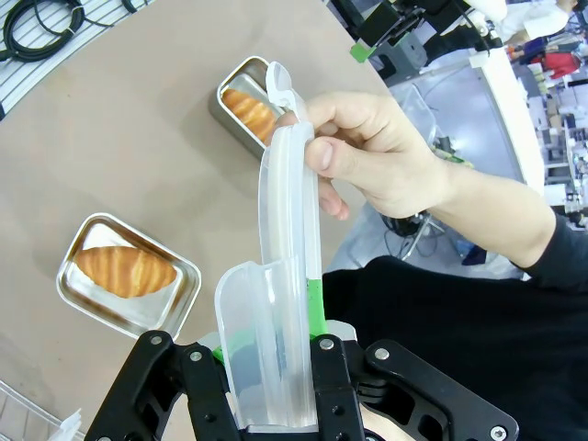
The direct distance between the surface at x=112, y=180 and the surface at x=90, y=178 works out to 3.4 cm.
Between the surface at x=36, y=411 and the surface at x=357, y=256, the one that comes first in depth is the surface at x=36, y=411.
Along the depth axis, the surface at x=523, y=55 lies beyond the surface at x=90, y=178 by 317.6 cm.
In the depth comparison of the surface at x=424, y=64 and the surface at x=200, y=103, the closer one is the surface at x=200, y=103.
Along the camera's viewing axis, the surface at x=112, y=180 is 42.9 cm out.
The segment joining the surface at x=36, y=411 and the surface at x=523, y=55 has a length of 567.8 cm.
